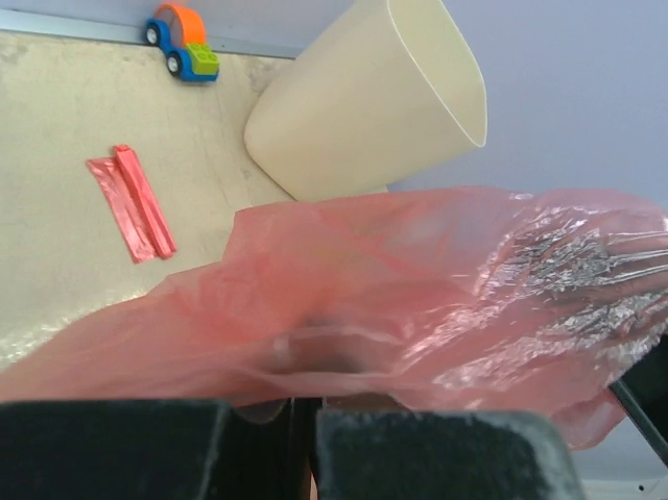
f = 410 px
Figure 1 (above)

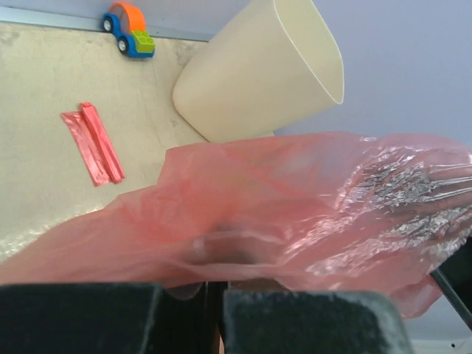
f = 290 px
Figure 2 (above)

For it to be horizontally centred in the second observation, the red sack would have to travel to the left.
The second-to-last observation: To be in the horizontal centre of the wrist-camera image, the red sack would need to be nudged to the left.
